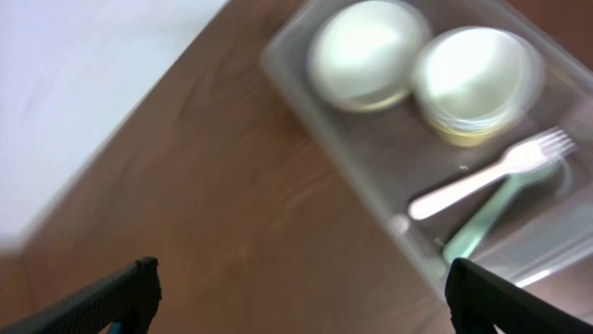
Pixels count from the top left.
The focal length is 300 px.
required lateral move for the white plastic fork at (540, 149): right
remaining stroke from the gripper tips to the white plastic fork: 20.4 cm
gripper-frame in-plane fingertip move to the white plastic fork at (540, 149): right: 24.2 cm, down: 4.2 cm
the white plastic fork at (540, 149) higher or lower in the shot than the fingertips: higher
